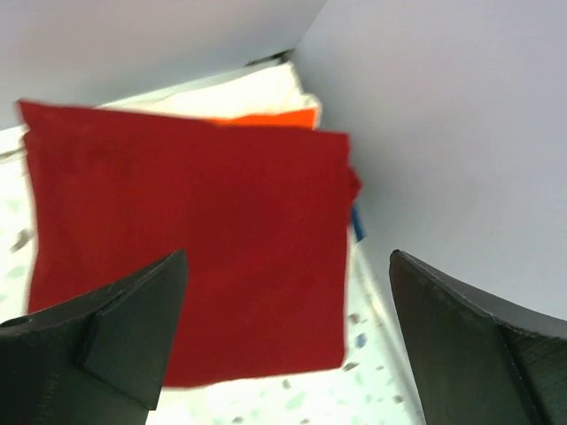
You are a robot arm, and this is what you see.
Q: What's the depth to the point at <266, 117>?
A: 12.4 inches
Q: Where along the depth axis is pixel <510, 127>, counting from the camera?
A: 9.2 inches
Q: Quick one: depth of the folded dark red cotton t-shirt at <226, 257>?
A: 11.3 inches
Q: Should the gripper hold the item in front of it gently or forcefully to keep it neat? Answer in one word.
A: Gently
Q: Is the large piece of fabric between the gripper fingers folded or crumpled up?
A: It is neatly folded into a flat, roughly rectangular shape.
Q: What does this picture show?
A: A dark red piece of fabric lies on top of other cloths, including an orange one, on a pale patterned surface beside plain grey-white walls, with two dark gripper fingers at the bottom.
